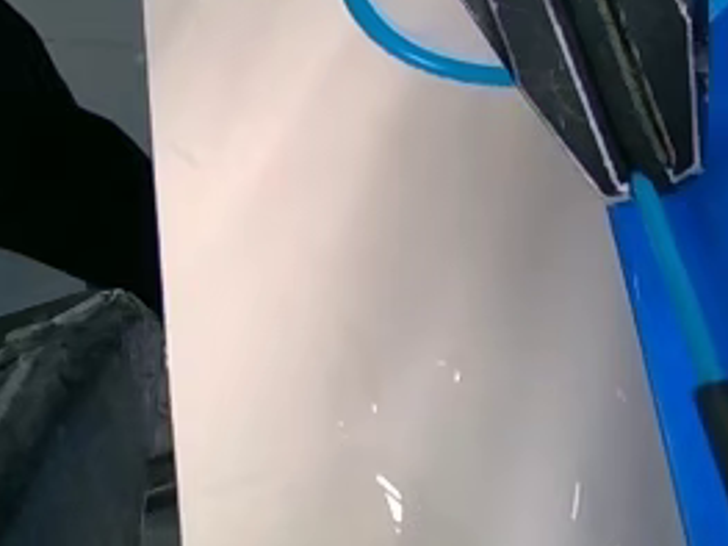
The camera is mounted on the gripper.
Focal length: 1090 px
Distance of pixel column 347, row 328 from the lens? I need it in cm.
It's about 32.5 cm away.
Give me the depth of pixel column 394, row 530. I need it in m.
0.287 m from the camera.
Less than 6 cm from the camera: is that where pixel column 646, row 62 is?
no
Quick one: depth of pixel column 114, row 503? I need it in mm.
Roughly 86 mm.
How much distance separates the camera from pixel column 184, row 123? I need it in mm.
Looks like 396 mm.
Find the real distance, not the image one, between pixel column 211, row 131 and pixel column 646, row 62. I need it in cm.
Looks like 28.0 cm.
